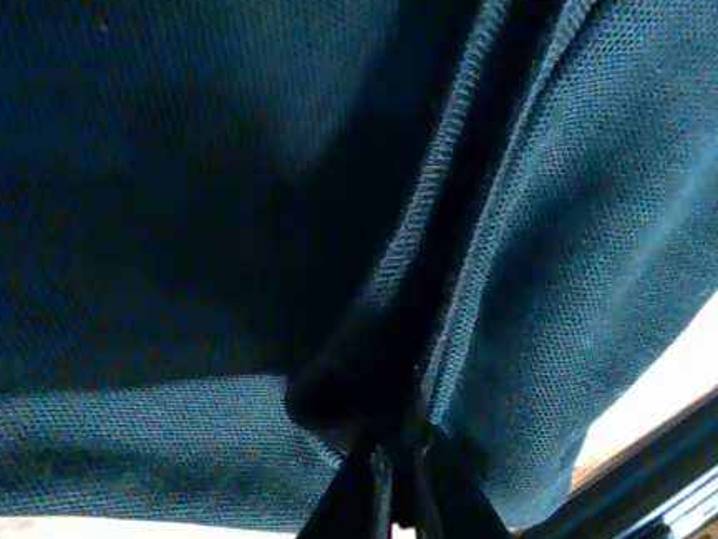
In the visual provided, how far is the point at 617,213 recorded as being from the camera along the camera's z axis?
3.97 inches

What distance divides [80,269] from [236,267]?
0.070 ft

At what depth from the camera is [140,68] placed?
66 millimetres

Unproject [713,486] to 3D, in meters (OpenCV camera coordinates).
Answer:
(0.140, 0.086, 0.201)

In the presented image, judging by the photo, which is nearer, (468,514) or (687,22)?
(468,514)

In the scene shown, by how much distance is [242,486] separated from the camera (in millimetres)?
112

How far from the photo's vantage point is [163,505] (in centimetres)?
10.7

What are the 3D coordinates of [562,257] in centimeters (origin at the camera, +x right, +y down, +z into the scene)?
(4.1, -0.2, 10.4)

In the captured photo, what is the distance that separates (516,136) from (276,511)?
0.303 ft

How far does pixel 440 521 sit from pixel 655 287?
89mm

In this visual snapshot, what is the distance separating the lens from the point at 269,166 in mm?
79

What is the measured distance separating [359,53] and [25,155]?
0.04 meters

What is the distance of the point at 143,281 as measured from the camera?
0.08m

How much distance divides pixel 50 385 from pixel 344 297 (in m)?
0.05

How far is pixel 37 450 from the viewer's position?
3.50 inches

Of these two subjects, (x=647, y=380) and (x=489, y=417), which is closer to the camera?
(x=489, y=417)

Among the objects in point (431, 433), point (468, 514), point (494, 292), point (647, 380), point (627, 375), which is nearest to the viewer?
point (468, 514)

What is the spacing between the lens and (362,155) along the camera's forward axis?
0.08 m

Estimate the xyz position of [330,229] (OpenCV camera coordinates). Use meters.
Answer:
(-0.004, -0.007, 0.088)

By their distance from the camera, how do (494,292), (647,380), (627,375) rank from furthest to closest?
(647,380) > (627,375) > (494,292)

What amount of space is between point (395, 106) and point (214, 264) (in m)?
0.04

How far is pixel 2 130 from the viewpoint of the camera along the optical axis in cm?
6.5

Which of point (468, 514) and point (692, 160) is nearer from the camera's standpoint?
point (468, 514)
